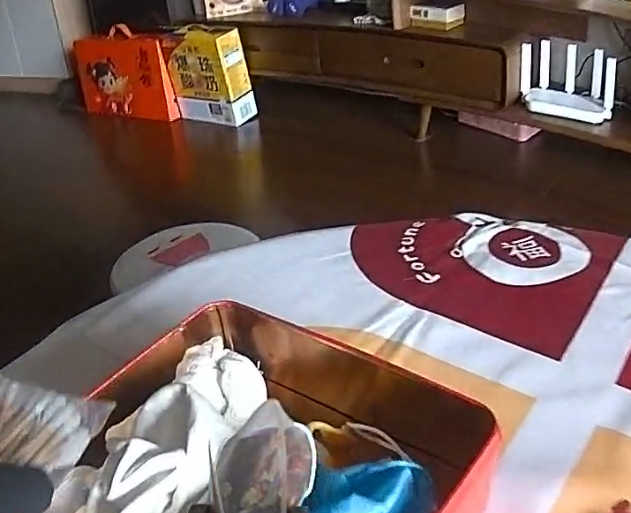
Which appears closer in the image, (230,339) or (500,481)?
(500,481)

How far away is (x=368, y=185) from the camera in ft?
5.772

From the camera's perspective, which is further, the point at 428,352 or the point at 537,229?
the point at 537,229

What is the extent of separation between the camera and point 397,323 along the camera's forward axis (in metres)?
0.456

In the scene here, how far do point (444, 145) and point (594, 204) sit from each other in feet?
1.673

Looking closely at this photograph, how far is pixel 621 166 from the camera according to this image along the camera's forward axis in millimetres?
1761

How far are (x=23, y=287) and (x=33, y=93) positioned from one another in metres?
1.784

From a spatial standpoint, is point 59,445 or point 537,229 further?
point 537,229

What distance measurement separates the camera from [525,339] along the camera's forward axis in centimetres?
43.0

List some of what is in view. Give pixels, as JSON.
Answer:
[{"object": "small transparent bag", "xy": [266, 481]}]

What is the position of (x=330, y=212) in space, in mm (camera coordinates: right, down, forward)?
(38, -111, 1654)

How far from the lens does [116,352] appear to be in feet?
1.475

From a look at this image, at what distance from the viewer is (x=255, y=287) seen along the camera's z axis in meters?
0.505

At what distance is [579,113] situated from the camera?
167.3cm

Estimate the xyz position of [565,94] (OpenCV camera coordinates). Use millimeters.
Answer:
(701, -471, 1729)

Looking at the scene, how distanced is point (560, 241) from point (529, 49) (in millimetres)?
1360

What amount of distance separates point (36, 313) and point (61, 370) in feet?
3.574

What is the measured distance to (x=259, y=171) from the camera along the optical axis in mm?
1897
